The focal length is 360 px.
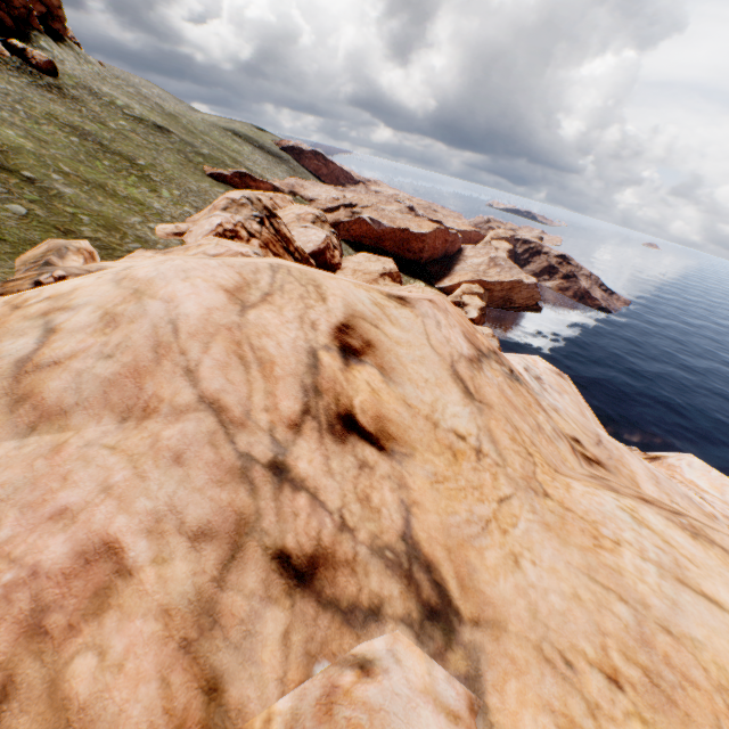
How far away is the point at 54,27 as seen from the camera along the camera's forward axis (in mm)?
63375

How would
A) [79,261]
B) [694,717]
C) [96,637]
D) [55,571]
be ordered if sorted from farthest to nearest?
[79,261], [694,717], [55,571], [96,637]

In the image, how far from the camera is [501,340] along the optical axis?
2672 inches

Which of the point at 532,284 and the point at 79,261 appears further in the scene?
the point at 532,284

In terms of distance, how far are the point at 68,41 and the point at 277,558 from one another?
98.8m

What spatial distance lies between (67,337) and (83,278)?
10.6 ft

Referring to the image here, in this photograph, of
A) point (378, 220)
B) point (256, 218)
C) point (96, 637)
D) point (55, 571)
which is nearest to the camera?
point (96, 637)

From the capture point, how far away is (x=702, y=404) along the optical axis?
6469 centimetres

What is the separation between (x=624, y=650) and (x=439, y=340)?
522 cm

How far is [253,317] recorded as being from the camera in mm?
5109

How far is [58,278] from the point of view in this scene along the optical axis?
21.0 m

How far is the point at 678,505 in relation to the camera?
376 inches

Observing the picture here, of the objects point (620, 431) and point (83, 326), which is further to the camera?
point (620, 431)

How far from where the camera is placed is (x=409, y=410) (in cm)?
550

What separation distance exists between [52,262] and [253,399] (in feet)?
92.0

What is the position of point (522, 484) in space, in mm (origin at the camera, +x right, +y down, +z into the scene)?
(2428, 1849, 5609)

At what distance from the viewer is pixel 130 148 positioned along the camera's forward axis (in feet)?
171

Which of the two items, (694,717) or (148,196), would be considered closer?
(694,717)

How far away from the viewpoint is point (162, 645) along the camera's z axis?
2.51 meters

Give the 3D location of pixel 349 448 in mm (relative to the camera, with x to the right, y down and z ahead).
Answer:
(-186, 1011, 4402)

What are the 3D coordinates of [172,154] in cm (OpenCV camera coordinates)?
(-3174, -3476, 6028)

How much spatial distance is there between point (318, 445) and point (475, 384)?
3952 mm

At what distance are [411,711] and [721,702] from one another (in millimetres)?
3609
